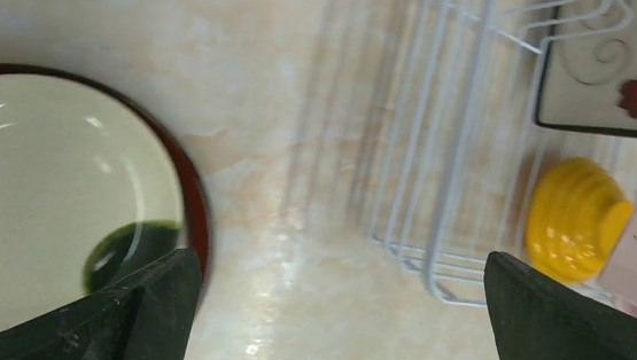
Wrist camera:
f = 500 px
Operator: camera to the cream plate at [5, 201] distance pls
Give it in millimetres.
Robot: roughly 279 mm
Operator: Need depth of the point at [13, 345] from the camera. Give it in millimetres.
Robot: roughly 78 mm
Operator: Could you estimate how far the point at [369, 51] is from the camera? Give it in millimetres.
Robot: roughly 385 mm
